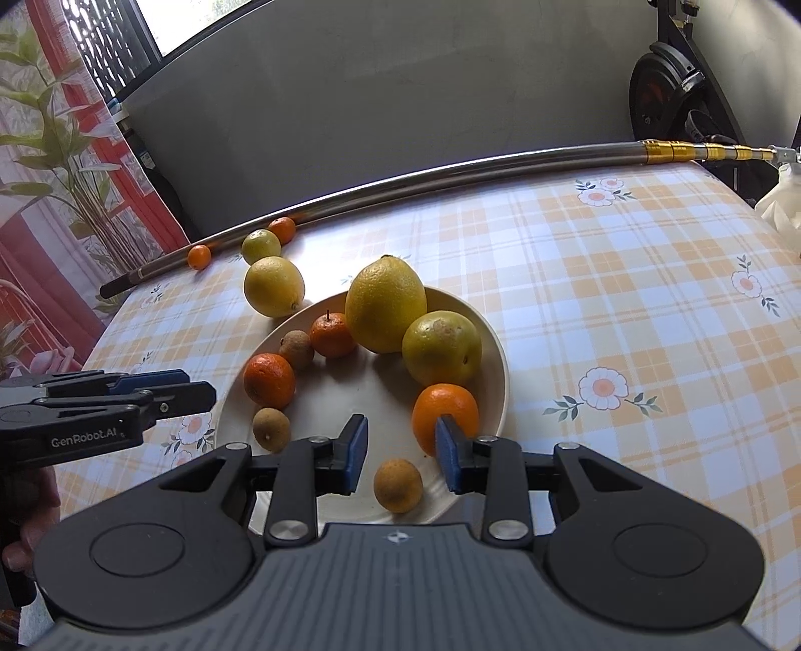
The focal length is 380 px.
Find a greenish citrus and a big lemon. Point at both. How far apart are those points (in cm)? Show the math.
Greenish citrus: at (441, 347), depth ~ 20.1 cm
Big lemon: at (384, 303), depth ~ 23.0 cm
Gap across the image ~ 4.1 cm
Depth gap = 23.0 - 20.1 = 2.9 cm
Straight-line distance = sqrt(gap across the image**2 + depth gap**2) = sqrt(4.1**2 + 2.9**2) = 5.0 cm
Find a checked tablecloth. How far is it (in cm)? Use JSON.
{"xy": [625, 300], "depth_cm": 23.2}
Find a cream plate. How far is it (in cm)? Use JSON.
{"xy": [493, 350], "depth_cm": 21.0}
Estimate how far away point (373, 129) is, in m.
1.283
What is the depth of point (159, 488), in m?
0.061
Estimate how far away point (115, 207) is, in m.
0.764
